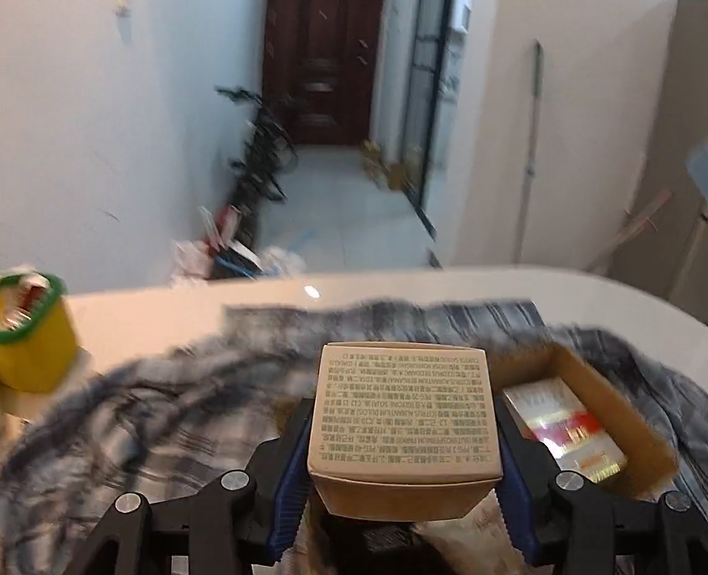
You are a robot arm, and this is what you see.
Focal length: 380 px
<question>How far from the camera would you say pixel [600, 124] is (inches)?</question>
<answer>52.4in.</answer>
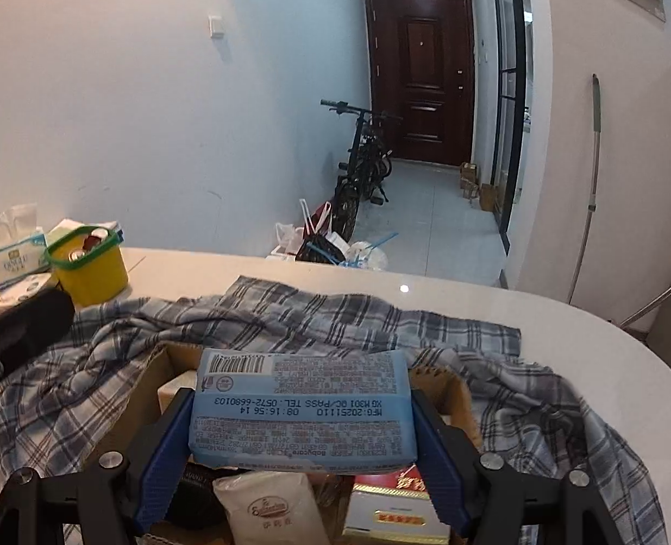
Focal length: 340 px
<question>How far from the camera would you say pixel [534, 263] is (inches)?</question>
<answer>53.2in.</answer>
